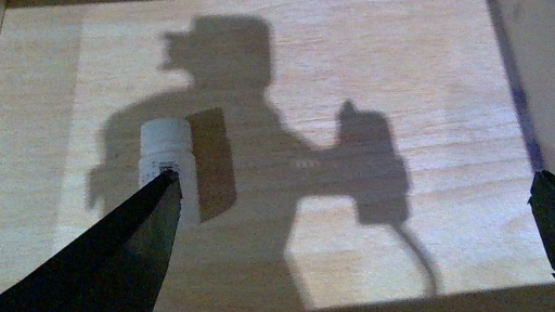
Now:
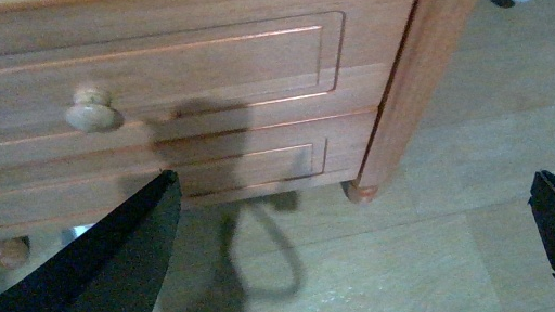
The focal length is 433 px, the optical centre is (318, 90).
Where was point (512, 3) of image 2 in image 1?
out of view
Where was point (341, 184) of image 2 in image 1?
hidden
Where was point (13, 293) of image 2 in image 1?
on the gripper
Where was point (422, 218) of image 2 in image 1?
hidden
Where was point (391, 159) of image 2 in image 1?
hidden
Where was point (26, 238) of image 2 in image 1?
hidden
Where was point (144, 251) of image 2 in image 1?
on the gripper
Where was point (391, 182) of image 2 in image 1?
hidden
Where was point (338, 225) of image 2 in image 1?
hidden
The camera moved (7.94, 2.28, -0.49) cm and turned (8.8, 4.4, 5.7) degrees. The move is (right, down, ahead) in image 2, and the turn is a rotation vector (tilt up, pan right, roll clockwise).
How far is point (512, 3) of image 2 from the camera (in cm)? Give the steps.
Match in image 1: out of view, so can't triangulate
Depth ≈ 76.0 cm
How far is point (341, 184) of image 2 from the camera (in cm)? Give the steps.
Match in image 1: hidden, so can't triangulate
Depth ≈ 57.0 cm
